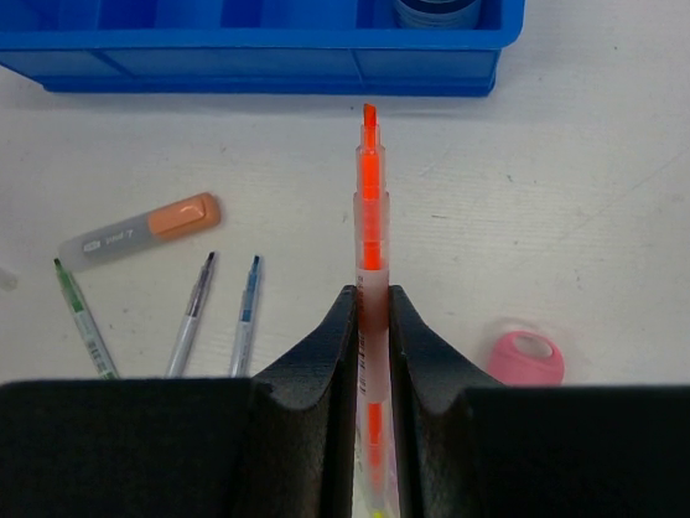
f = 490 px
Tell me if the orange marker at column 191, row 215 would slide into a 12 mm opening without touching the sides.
No

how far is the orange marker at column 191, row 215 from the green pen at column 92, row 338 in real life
11.4 cm

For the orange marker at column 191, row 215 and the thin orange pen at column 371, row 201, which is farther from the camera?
The orange marker

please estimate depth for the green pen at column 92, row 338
33.7 cm

